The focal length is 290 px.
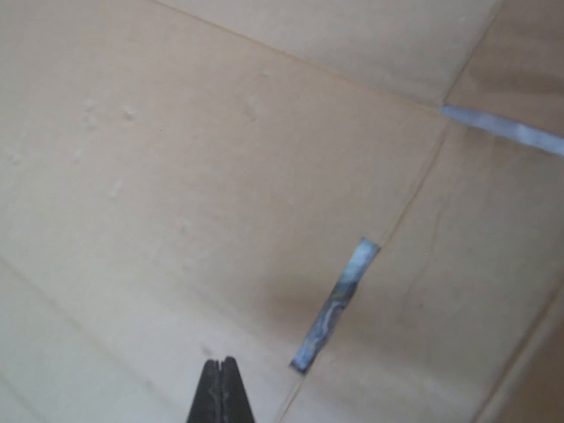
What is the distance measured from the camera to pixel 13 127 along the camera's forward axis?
14.0 cm

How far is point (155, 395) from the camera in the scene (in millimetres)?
131

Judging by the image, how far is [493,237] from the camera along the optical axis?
120 millimetres

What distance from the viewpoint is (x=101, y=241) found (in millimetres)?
134

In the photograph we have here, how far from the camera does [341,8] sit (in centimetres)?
12.5

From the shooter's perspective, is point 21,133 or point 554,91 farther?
point 21,133

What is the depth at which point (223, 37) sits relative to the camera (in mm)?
129

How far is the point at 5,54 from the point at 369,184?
0.211m

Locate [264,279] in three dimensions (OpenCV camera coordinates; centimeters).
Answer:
(-0.9, 2.7, 12.7)

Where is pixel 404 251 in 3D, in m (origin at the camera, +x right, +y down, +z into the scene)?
(0.044, 0.014, 0.122)

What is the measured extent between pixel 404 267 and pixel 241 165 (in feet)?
0.243

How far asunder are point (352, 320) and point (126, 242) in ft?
0.350

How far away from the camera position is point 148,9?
0.437 feet

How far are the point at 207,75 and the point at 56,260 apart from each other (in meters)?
0.121

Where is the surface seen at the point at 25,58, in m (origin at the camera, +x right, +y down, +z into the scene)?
(-0.147, -0.083, 0.140)

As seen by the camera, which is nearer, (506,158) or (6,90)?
(506,158)

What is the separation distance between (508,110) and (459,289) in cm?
6.1

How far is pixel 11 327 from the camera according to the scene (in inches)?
5.47

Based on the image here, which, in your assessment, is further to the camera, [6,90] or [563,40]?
[6,90]

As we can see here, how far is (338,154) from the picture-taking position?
4.91 inches

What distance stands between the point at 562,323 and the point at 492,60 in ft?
0.281
